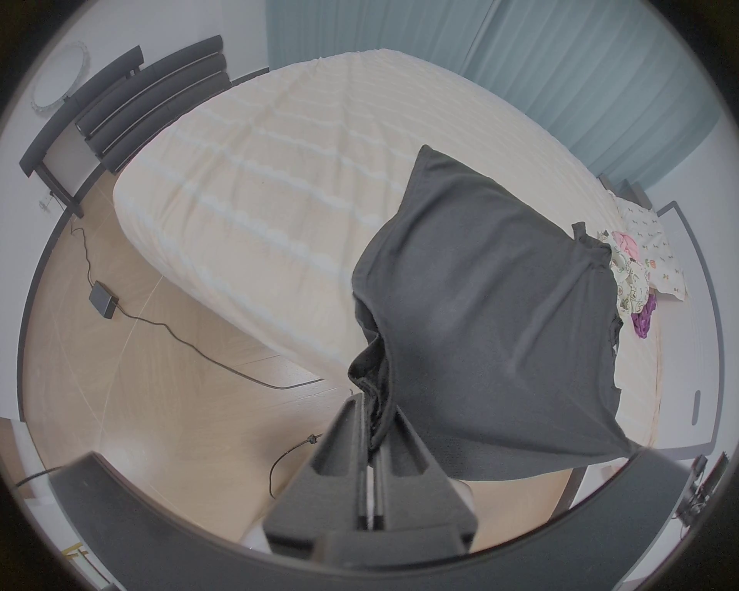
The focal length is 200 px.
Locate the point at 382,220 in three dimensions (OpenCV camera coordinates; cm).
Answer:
(1.6, -8.9, 22.9)

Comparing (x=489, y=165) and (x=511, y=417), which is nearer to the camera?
(x=511, y=417)

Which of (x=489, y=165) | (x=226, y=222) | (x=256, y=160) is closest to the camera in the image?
(x=226, y=222)

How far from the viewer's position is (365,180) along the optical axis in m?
0.245

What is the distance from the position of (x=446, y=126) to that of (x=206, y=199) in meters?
0.484

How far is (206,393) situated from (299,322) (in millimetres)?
585

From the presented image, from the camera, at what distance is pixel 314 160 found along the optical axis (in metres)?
0.241

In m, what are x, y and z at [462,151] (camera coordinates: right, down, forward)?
(0.185, -0.283, 0.320)

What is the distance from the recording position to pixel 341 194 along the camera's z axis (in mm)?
231

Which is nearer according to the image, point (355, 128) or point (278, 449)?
point (355, 128)

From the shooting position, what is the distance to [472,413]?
0.548 feet

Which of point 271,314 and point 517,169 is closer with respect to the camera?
point 271,314

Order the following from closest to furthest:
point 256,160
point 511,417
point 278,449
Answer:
point 511,417 < point 256,160 < point 278,449

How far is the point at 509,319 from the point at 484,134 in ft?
1.604

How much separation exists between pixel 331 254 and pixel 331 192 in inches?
3.48

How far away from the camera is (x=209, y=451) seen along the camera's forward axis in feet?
1.387

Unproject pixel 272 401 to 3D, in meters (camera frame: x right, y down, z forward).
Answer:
(-0.279, 0.309, 0.508)

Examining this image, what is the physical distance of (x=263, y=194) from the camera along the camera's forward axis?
0.693 ft

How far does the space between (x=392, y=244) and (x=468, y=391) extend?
169 mm

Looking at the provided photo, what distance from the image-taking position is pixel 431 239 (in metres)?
0.224

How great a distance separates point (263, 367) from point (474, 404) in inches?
22.02

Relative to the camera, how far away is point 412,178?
25.8cm

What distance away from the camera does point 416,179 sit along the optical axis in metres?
0.259
